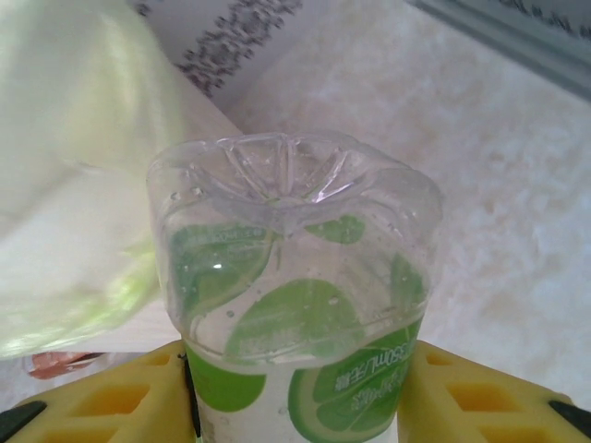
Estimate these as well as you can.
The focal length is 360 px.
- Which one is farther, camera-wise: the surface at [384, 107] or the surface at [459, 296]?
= surface at [384, 107]
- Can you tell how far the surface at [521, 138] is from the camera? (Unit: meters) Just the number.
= 0.321
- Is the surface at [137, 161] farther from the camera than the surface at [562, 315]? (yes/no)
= No.
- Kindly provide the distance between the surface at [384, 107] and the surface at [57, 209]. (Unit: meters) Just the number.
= 0.353
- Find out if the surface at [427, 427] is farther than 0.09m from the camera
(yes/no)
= No.
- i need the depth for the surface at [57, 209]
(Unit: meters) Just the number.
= 0.150
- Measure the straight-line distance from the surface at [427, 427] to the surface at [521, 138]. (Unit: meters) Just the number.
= 0.330
